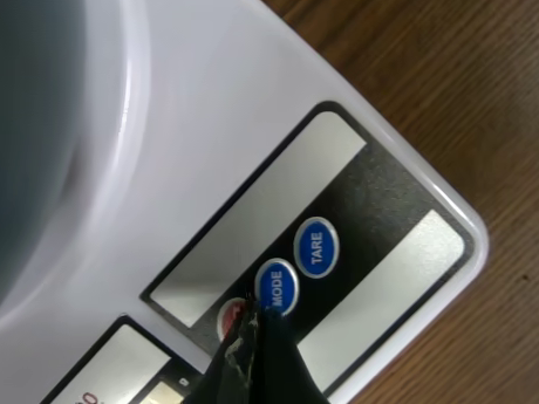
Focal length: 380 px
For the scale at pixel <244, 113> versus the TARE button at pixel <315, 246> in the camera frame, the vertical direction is up.
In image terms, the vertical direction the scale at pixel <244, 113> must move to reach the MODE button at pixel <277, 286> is down.
